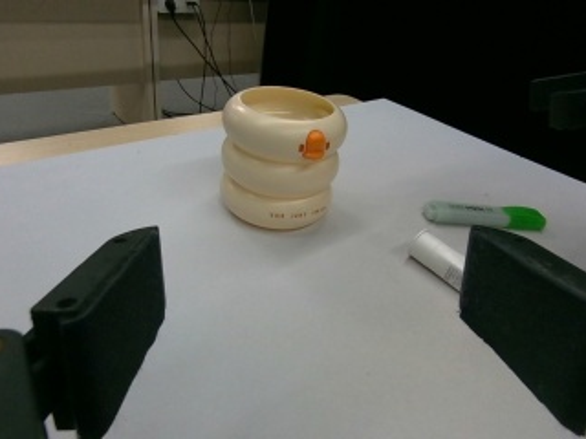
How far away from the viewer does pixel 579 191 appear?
0.488 m

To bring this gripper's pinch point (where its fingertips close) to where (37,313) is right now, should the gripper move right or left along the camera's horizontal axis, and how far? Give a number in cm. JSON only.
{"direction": "left", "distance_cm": 4.6}

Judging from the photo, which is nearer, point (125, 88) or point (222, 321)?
point (222, 321)

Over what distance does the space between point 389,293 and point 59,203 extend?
0.922 ft

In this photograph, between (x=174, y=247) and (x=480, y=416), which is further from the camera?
(x=174, y=247)

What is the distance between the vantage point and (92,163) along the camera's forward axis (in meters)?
0.393

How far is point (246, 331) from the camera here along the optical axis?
25.0 cm

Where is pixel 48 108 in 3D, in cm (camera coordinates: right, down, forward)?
(-132.3, -60.0, 208.9)

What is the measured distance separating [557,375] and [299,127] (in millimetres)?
236

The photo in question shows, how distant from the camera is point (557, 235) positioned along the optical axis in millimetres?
401

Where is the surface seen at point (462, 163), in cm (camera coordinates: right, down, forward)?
(21.6, -7.1, 51.2)

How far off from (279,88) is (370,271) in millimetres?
170

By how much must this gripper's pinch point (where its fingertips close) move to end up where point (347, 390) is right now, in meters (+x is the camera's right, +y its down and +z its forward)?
(0.024, 0.091, 0.113)

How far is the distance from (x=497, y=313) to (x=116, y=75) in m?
1.790

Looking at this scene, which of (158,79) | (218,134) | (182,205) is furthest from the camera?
(158,79)

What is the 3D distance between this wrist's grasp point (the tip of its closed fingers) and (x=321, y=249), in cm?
21.9

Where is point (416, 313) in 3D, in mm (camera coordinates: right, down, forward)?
(88, 67, 285)

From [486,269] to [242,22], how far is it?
199.6 cm

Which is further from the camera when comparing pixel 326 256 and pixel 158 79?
pixel 158 79

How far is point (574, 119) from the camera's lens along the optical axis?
10.19 inches

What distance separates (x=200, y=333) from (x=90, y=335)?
193mm

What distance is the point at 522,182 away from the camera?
490 mm

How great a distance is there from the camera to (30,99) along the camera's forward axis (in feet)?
7.100

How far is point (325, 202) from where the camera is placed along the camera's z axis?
35.1cm

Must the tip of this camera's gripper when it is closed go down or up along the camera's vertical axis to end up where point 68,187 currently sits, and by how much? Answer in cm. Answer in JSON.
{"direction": "up", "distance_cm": 3.6}

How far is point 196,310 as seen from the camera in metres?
0.258

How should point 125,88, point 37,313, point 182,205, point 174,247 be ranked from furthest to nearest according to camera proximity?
point 125,88
point 182,205
point 174,247
point 37,313
